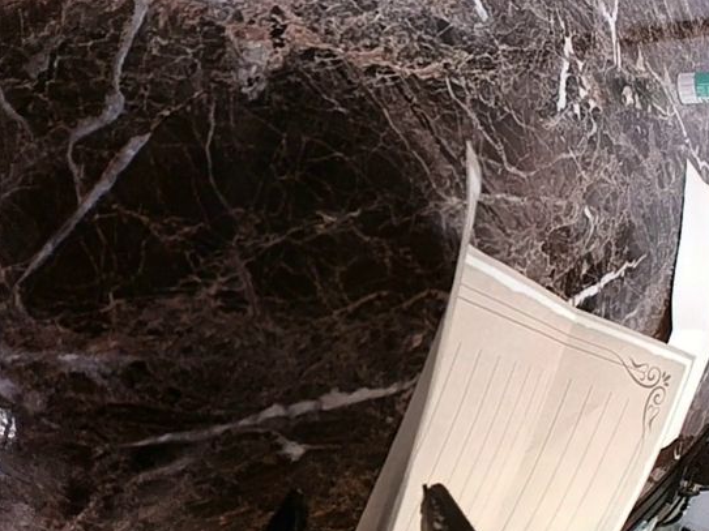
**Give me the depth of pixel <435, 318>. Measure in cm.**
14.5 cm

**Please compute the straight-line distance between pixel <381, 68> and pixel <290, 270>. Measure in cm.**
6.3 cm

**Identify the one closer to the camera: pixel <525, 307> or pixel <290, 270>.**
Pixel <290, 270>

